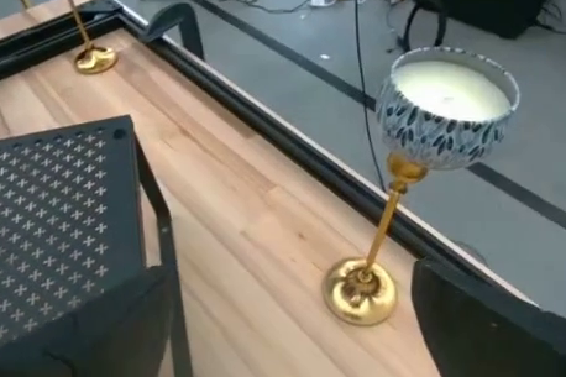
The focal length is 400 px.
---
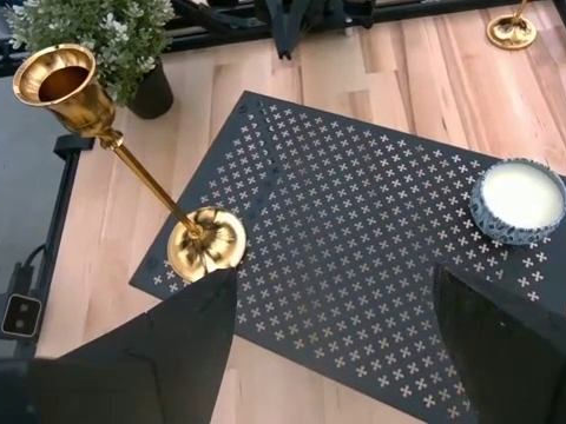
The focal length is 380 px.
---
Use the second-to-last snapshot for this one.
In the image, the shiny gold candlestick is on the left.
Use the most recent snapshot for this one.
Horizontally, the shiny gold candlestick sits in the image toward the right.
